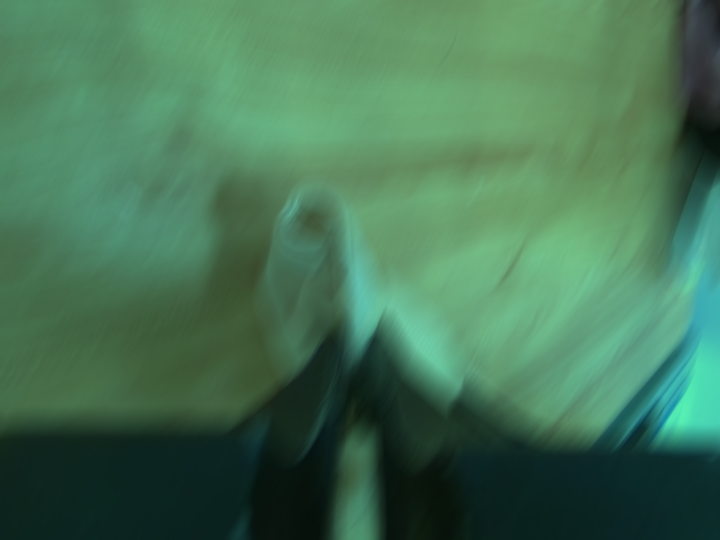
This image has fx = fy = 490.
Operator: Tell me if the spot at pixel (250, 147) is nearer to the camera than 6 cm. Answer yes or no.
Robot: no
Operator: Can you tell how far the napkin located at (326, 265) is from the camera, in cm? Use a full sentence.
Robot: The distance between the lens and the napkin located at (326, 265) is 14.1 cm.
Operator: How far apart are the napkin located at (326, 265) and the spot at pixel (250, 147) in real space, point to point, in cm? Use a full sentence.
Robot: distance from the napkin located at (326, 265) to the spot at pixel (250, 147) is roughly 4.1 cm
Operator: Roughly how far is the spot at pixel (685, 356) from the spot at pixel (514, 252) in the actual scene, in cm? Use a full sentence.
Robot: The segment joining the spot at pixel (685, 356) and the spot at pixel (514, 252) has a length of 56.7 cm.
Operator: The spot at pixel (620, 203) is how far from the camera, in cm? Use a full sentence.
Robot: The distance between the lens and the spot at pixel (620, 203) is 37.9 cm.
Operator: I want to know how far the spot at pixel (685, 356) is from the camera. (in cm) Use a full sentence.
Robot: The spot at pixel (685, 356) appears at a camera distance of 67.6 cm.
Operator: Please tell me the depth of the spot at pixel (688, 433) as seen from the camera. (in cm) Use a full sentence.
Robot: The camera sees the spot at pixel (688, 433) at a depth of 75.5 cm.
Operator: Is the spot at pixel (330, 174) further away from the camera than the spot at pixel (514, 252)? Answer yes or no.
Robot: no
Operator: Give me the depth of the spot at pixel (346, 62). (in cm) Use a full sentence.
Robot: From the viewpoint of this photo, the spot at pixel (346, 62) is 16.3 cm away.
